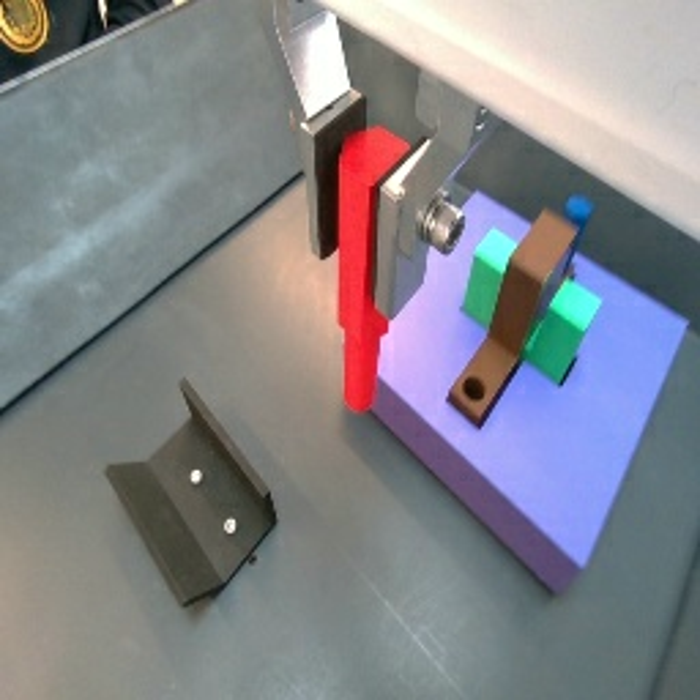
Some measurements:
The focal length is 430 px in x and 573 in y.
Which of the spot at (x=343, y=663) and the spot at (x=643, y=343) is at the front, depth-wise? The spot at (x=343, y=663)
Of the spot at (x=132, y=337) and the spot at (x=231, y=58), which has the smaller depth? The spot at (x=132, y=337)
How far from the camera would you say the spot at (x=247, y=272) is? About 51 cm
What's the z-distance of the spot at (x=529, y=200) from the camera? About 53 cm
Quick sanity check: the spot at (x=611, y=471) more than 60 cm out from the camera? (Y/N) N
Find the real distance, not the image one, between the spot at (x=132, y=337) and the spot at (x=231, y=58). About 30 cm
